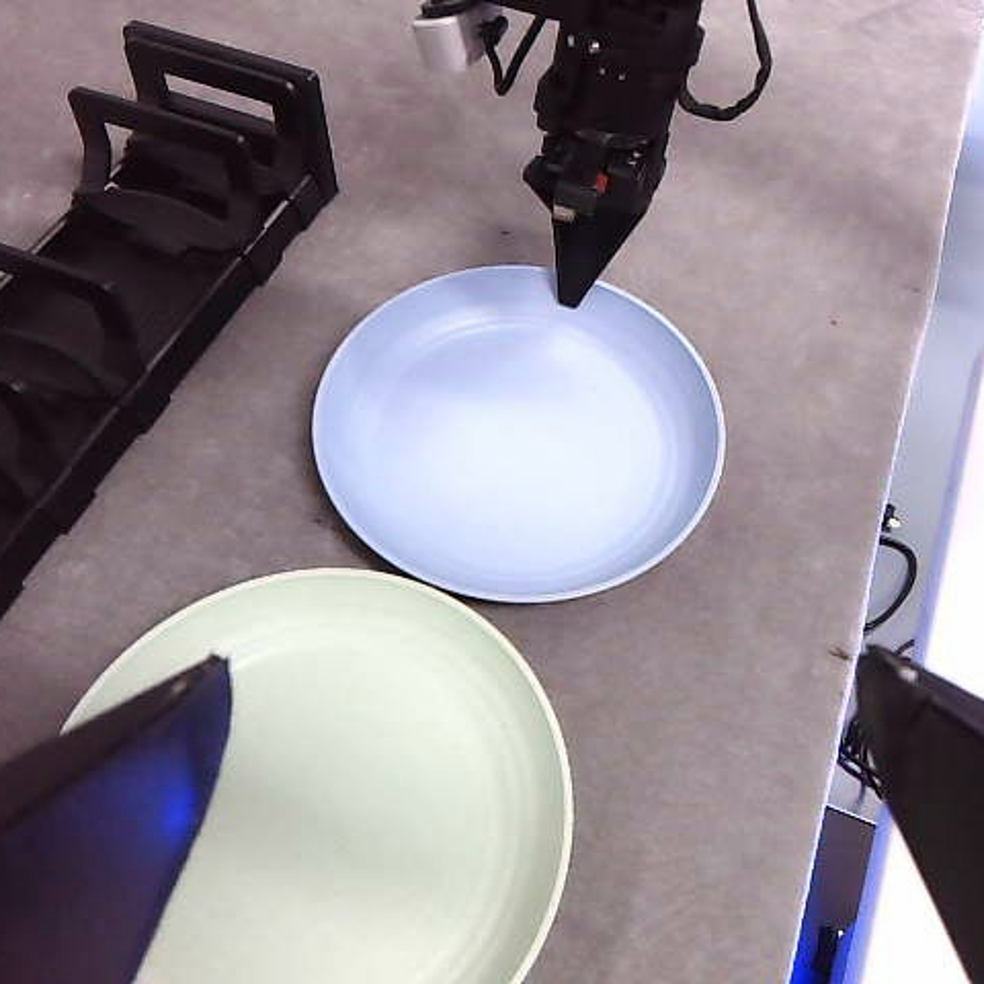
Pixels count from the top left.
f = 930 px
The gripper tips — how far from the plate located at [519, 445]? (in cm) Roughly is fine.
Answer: approx 34 cm
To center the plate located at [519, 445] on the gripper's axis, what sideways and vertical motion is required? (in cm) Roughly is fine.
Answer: left by 1 cm, then down by 7 cm
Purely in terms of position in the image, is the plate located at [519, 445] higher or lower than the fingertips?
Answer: higher
